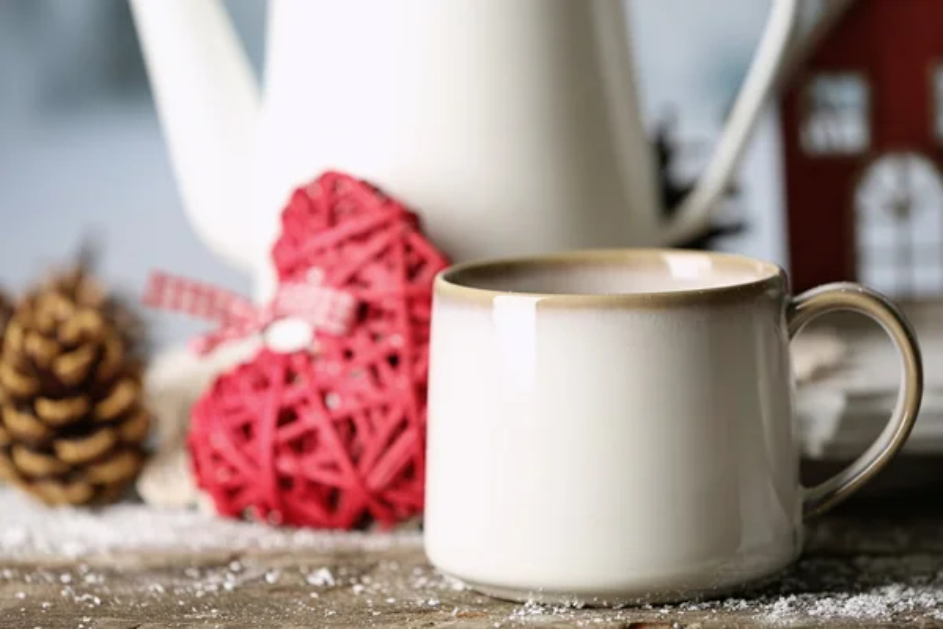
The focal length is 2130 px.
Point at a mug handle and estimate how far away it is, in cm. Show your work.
Location: (906, 392)
Endpoints: (858, 285), (862, 483)
Apparent size = sqrt((862 - 858)^2 + (483 - 285)^2) = 198 px
Real size: about 4.8 cm
Distance = focal length * real size / apparent size = 2130 * 4.8 / 198 = 51.6 cm
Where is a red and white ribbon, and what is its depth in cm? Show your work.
Location: (247, 312)
Endpoints: (143, 302), (355, 312)
Apparent size = sqrt((355 - 143)^2 + (312 - 302)^2) = 212 px
Real size: about 6.0 cm
Distance = focal length * real size / apparent size = 2130 * 6.0 / 212 = 60.3 cm
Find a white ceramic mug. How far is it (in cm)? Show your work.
Location: (627, 425)
Endpoints: (429, 453), (920, 378)
Apparent size = sqrt((920 - 429)^2 + (453 - 378)^2) = 497 px
Real size: about 11.5 cm
Distance = focal length * real size / apparent size = 2130 * 11.5 / 497 = 49.3 cm
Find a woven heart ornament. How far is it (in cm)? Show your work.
Location: (340, 387)
Endpoints: (289, 522), (381, 192)
Apparent size = sqrt((381 - 289)^2 + (522 - 192)^2) = 343 px
Real size: about 9.2 cm
Distance = focal length * real size / apparent size = 2130 * 9.2 / 343 = 57.1 cm
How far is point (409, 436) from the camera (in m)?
0.56
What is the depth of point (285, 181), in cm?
60.4
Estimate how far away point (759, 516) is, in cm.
50.1
